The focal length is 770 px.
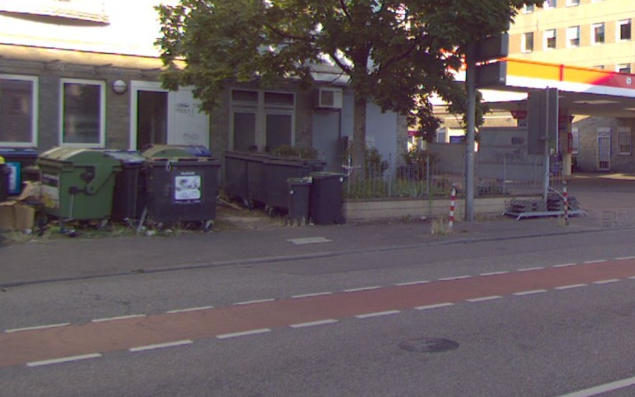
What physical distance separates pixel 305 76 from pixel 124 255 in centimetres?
905

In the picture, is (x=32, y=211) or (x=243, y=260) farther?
(x=32, y=211)

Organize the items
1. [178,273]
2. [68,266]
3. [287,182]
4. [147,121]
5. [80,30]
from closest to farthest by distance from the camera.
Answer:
[178,273] → [68,266] → [287,182] → [80,30] → [147,121]

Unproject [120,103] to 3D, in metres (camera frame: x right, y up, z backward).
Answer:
(-4.82, 2.33, -20.63)

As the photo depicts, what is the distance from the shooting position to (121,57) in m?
20.6

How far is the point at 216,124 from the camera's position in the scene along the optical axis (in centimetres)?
2194

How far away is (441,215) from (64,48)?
32.4 feet

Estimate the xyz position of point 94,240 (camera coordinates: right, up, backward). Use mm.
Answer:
(-3593, -646, -13835)

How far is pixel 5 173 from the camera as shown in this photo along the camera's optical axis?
1566 cm

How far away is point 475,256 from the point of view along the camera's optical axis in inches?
470

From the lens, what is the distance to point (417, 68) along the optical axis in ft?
60.5

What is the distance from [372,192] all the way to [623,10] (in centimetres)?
3591

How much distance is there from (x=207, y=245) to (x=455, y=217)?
20.2 ft

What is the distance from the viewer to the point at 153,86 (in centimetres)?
2101

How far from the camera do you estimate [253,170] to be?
60.2ft

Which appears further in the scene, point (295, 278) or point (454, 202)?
point (454, 202)

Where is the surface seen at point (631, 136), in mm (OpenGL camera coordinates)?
(19670, 3660, -45997)

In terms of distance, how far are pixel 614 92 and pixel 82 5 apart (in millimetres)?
19849

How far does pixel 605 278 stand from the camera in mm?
9340

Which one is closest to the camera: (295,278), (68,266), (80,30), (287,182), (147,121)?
(295,278)

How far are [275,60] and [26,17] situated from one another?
18.8 feet

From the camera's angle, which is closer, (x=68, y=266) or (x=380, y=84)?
(x=68, y=266)

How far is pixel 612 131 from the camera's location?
47.3m
